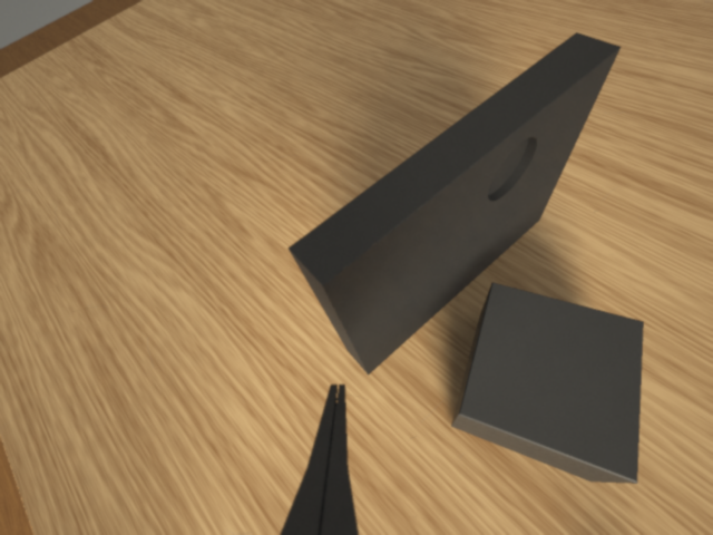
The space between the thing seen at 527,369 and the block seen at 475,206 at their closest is 2.5 cm.
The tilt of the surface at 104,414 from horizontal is 0 deg.
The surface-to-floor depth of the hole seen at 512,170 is 0.6 cm.
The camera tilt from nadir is 32 deg.
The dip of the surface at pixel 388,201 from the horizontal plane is 0 deg.
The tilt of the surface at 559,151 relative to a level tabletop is 90 deg.
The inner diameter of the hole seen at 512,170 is 4.1 cm.
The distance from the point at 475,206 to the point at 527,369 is 10.2 cm.
